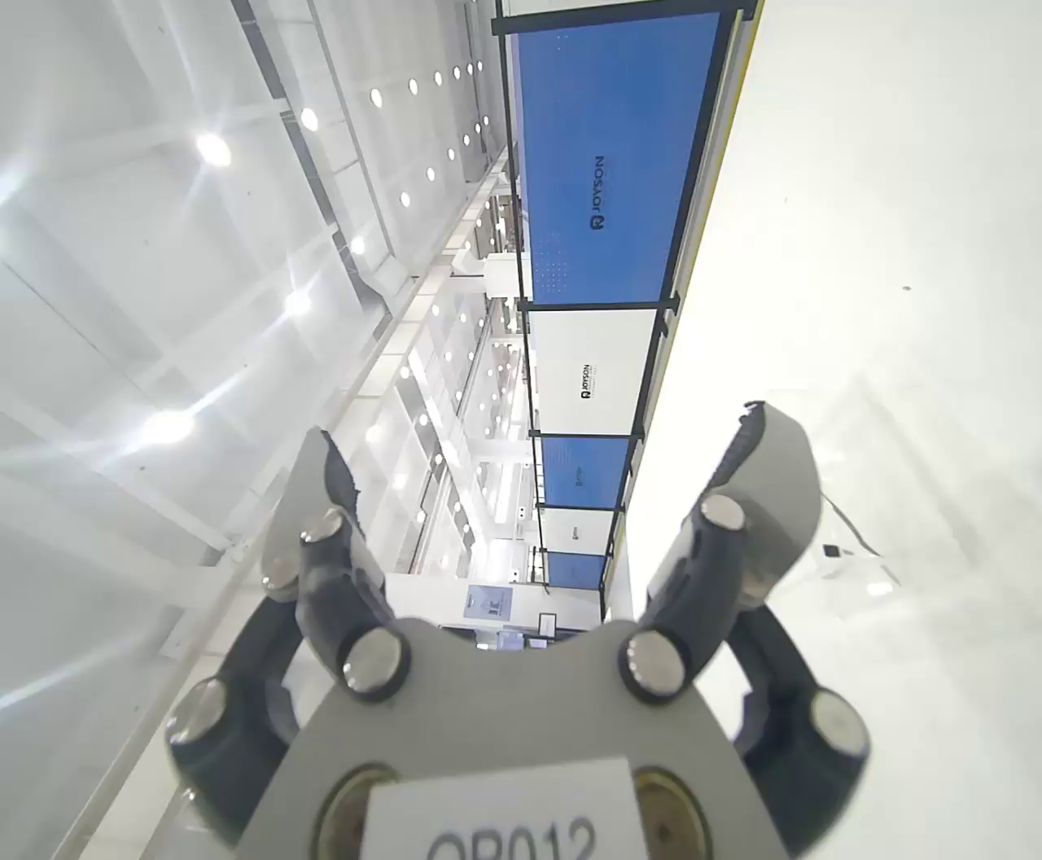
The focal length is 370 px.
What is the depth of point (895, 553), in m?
0.170
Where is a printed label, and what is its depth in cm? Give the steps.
Position in the image: (496, 805)
Endpoints: (366, 808), (638, 808)
Apparent span = 638 - 366 = 272 px
True span: about 3.3 cm
Distance = focal length * true span / apparent span = 370 * 3.3 / 272 = 4.5 cm
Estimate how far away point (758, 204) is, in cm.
29.9
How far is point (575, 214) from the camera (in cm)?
213.8
